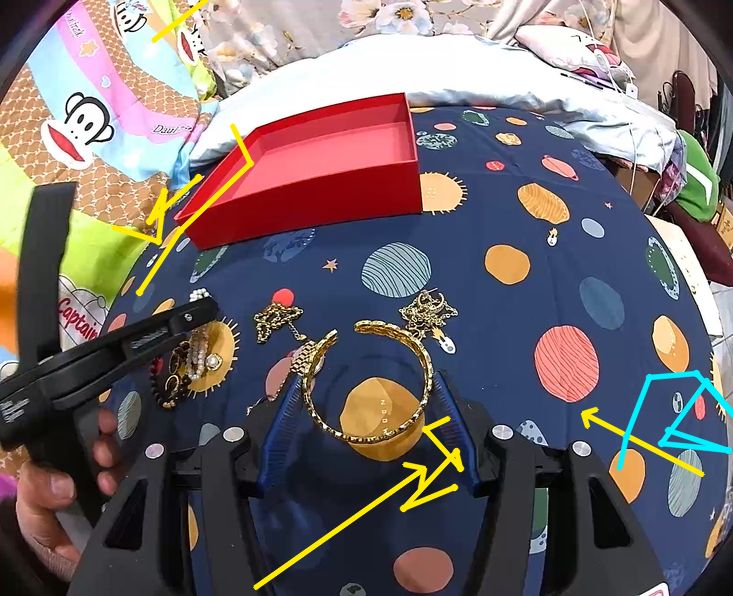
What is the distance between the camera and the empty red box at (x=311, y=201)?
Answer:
approximately 21.8 cm
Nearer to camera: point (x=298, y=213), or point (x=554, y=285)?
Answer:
point (x=554, y=285)
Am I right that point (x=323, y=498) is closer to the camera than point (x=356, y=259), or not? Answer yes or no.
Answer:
yes
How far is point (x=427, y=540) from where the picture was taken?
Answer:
approximately 10.4 cm
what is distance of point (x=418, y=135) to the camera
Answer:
approximately 31.5 cm
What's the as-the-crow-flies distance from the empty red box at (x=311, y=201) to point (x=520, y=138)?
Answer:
approximately 28.8 cm
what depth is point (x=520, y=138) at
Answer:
approximately 28.4 cm
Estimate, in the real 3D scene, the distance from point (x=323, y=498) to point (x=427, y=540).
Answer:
approximately 5.9 cm
